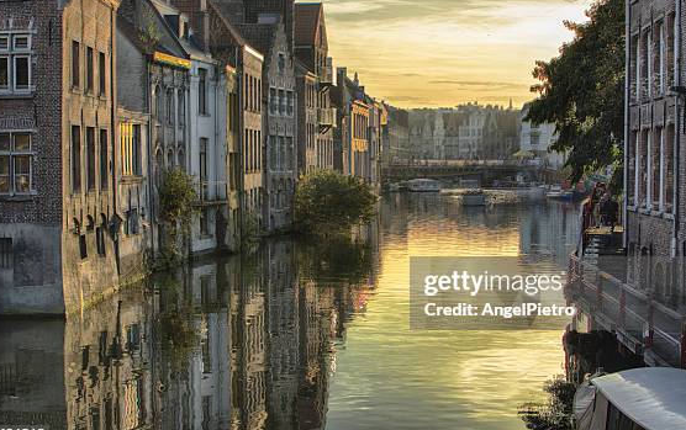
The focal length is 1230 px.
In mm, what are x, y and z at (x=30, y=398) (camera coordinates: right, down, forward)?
(-6197, 3642, 24417)

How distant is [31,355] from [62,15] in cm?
1106

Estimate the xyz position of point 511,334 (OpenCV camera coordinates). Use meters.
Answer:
(4.59, 3.26, 33.57)

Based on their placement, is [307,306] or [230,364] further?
[307,306]

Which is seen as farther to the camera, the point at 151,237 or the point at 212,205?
the point at 212,205

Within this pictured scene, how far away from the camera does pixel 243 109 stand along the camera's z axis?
210 feet

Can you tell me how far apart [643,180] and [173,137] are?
24129mm

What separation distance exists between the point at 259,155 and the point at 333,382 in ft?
143

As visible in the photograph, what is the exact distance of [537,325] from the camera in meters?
35.2

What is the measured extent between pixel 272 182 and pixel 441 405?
48.6 meters

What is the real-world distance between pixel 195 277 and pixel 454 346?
17941 mm

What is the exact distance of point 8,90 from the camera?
35582 millimetres

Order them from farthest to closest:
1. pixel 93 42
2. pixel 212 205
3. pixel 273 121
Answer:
pixel 273 121
pixel 212 205
pixel 93 42

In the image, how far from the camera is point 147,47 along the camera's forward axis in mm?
48239

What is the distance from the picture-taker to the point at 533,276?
50.0 m

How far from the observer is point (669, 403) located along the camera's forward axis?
627 inches

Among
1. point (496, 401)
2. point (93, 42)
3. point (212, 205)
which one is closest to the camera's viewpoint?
point (496, 401)

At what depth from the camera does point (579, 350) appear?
2969cm

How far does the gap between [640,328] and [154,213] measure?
28.0 m

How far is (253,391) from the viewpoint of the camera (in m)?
25.5

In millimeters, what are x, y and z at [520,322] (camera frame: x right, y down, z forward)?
(5211, 3160, 36288)

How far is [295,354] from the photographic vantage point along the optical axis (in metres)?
30.5

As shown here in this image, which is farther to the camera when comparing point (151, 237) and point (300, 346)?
point (151, 237)
